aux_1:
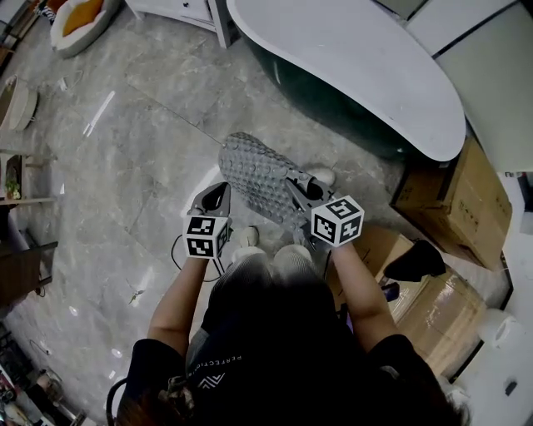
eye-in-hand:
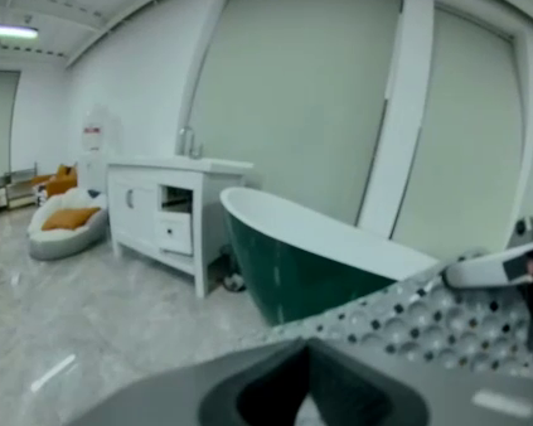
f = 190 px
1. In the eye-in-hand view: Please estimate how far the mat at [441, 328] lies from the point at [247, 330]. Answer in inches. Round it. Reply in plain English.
~39 inches
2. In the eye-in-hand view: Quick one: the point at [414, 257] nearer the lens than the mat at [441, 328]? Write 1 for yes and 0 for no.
0
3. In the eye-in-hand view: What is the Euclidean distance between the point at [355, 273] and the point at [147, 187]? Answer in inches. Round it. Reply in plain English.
Estimated: 48 inches.
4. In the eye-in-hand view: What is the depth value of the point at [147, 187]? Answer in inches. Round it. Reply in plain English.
Depth: 44 inches.
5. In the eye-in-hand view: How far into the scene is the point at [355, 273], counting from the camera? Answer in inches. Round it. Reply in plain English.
21 inches, roughly.
